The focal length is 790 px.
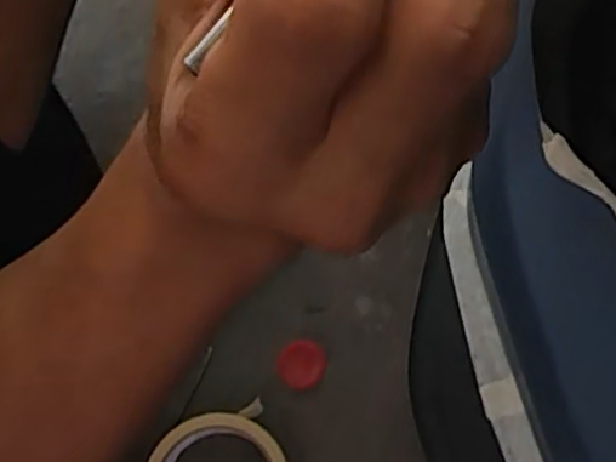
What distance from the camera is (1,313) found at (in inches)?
10.66

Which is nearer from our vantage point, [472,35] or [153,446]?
[472,35]

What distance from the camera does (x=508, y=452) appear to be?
0.35 meters

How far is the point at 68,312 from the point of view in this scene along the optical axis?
0.25 metres

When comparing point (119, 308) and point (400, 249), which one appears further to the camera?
point (400, 249)

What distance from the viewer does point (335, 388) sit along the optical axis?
566 millimetres

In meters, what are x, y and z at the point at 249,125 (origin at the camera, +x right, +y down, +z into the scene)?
(-0.010, -0.018, 0.138)

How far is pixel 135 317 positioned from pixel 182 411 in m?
0.34

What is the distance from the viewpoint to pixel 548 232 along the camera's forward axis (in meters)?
0.33

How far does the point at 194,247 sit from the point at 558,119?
170mm

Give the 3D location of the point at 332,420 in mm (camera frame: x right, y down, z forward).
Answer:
(19, 134, 561)

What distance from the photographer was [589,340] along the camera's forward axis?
31.4 cm

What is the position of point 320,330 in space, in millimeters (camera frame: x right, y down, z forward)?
(11, 74, 585)

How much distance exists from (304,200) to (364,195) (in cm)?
1.2

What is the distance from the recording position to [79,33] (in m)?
0.71

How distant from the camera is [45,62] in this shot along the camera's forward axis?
1.619ft

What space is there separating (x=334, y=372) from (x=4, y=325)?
33.4 centimetres

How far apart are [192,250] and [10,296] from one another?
0.254ft

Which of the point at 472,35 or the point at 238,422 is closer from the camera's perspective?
the point at 472,35

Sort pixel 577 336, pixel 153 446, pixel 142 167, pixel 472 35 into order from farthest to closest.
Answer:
pixel 153 446 → pixel 577 336 → pixel 142 167 → pixel 472 35

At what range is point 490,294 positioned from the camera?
36.8cm

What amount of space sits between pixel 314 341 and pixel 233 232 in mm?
364

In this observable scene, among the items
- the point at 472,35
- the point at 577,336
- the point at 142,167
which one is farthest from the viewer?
the point at 577,336
